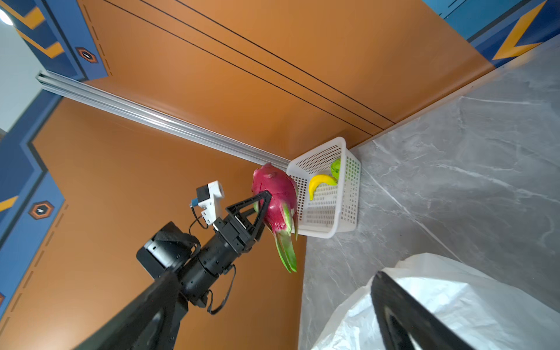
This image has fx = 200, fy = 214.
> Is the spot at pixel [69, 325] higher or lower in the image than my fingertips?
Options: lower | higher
lower
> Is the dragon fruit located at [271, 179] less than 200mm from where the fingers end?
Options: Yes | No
No
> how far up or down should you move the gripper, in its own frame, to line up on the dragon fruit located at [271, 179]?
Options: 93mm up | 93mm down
93mm down
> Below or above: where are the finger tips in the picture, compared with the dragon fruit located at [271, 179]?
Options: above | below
below
